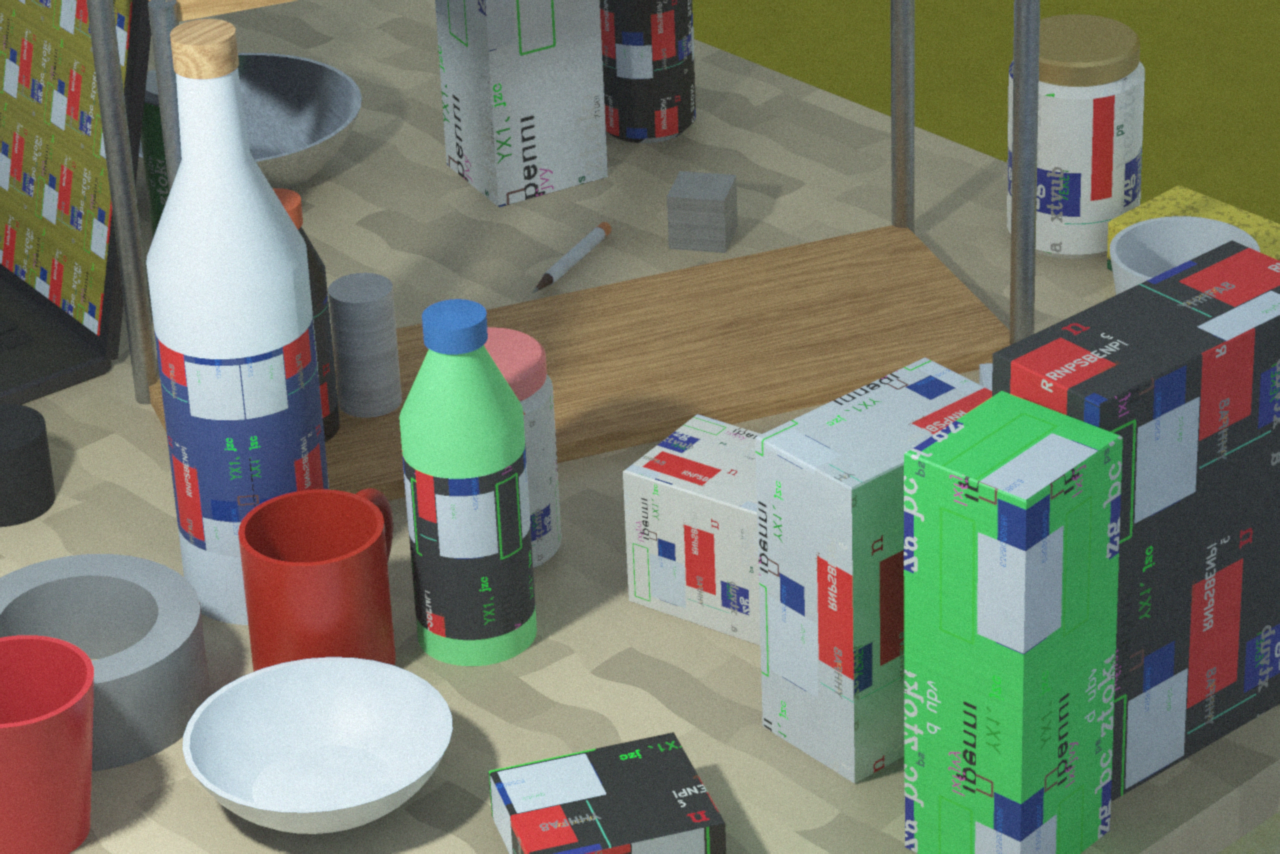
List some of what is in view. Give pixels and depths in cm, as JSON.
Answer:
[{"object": "pen", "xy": [574, 255], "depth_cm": 211.4}]

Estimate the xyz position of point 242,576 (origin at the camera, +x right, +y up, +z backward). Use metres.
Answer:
(-0.194, -0.073, -1.786)

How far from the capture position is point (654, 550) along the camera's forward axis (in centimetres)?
177.9

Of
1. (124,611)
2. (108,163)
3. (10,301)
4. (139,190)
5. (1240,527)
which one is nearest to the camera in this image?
(1240,527)

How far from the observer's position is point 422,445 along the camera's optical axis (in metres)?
1.71

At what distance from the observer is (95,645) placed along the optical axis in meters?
1.77

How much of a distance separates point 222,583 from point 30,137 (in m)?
0.38

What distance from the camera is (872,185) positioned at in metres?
2.19

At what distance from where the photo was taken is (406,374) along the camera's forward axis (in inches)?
78.38

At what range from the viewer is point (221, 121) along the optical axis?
1.69 m

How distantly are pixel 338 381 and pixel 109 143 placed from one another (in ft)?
0.57

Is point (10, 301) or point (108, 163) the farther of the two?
point (10, 301)

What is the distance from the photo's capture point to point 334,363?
78.92 inches

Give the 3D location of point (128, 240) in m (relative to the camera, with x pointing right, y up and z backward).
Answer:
(-0.272, 0.099, -1.945)

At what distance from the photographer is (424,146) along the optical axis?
7.426 ft

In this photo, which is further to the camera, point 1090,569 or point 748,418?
point 748,418

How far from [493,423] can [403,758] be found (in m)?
0.16

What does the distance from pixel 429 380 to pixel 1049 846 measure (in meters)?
0.36
